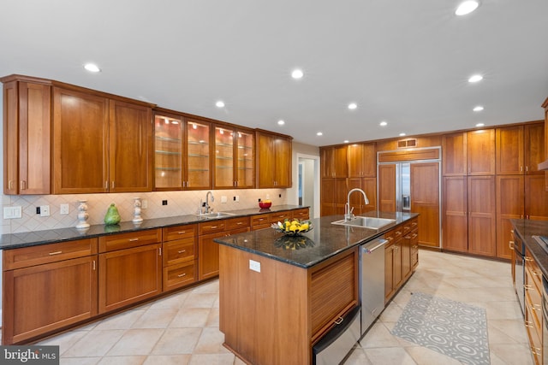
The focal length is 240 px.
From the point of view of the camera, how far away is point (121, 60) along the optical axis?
2002 millimetres

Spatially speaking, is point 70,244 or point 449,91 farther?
point 449,91

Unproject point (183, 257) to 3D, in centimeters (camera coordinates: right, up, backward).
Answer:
(-116, -97, -311)

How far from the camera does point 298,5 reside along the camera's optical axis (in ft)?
4.57

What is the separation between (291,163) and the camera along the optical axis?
547 cm

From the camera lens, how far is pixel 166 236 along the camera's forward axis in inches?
116

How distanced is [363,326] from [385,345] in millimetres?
231

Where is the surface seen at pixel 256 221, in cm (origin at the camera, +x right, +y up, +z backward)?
(-29, -66, -405)

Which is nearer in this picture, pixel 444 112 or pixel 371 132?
pixel 444 112

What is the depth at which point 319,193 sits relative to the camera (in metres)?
6.66

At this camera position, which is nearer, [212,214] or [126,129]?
[126,129]

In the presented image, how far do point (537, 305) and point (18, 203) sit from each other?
15.0 ft

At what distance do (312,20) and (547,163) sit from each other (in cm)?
263

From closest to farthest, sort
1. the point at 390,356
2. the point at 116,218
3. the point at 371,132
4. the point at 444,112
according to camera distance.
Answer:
the point at 390,356 → the point at 116,218 → the point at 444,112 → the point at 371,132

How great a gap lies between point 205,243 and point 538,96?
4.46 meters

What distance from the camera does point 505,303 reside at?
283 cm

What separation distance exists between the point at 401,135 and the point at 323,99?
9.65 feet

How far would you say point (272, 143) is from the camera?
4.93 m

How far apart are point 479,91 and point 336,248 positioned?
2.51 m

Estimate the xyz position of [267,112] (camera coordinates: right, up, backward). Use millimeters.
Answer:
(-93, 1019, -3516)

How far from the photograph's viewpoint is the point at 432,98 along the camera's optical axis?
2.93 m

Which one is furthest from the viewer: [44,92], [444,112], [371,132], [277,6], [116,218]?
[371,132]

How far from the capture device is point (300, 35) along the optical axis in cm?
167
